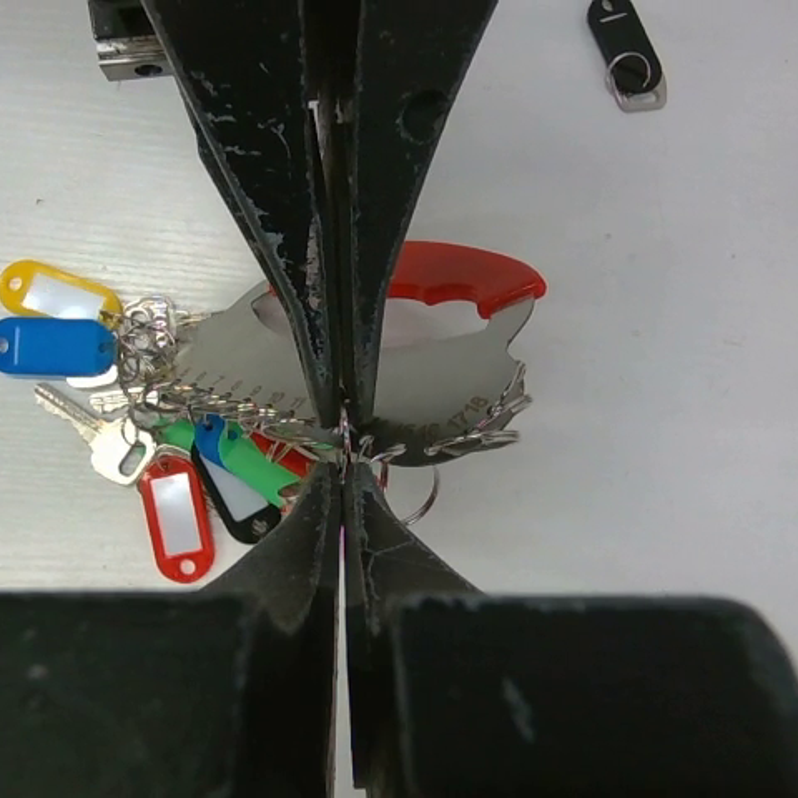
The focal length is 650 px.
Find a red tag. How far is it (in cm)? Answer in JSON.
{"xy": [170, 486], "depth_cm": 24.6}
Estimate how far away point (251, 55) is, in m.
0.09
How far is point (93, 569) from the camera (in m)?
0.24
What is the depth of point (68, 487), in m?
0.25
